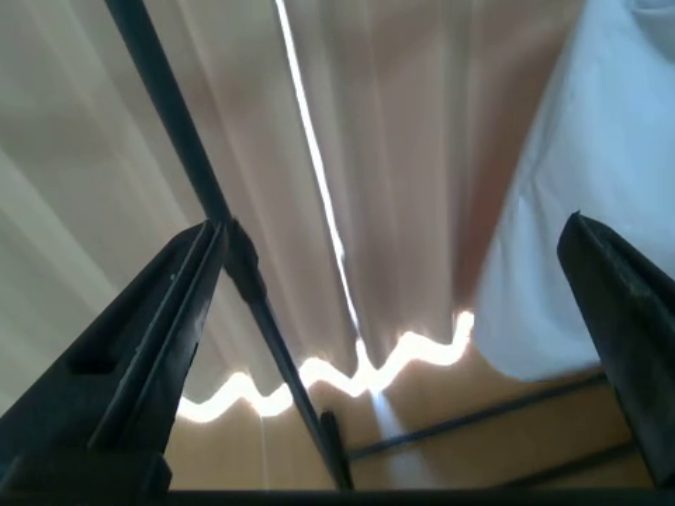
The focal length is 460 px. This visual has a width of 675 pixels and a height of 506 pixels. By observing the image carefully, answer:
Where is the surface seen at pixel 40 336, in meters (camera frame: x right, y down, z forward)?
(-0.553, 0.156, 0.858)

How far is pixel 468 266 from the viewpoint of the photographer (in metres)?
0.950

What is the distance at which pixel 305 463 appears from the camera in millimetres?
1027

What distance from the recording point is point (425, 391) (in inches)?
42.81

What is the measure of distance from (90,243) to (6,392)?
1.623ft

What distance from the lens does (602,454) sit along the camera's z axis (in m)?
0.933

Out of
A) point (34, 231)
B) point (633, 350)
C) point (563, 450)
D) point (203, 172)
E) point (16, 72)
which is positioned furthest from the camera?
point (563, 450)

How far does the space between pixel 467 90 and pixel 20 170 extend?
2.058 ft

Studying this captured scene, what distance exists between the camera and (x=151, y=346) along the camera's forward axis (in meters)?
0.120

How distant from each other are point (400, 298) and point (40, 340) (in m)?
0.707

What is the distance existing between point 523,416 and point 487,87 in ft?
2.434

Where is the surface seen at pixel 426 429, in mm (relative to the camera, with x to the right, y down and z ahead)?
(203, 402, 1023)

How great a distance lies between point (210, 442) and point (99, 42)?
35.35 inches

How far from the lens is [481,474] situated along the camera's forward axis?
0.951m

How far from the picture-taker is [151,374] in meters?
0.115

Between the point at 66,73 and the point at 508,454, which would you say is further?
the point at 508,454

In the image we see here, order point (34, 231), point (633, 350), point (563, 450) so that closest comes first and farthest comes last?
point (633, 350)
point (34, 231)
point (563, 450)

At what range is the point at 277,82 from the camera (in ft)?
1.941

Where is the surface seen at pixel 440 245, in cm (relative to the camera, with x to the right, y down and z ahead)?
(20.2, -1.6, 88.6)

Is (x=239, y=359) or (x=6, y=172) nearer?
(x=6, y=172)

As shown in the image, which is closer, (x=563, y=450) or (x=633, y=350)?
(x=633, y=350)

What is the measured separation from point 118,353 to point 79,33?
52.2cm

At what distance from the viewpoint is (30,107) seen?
559 mm
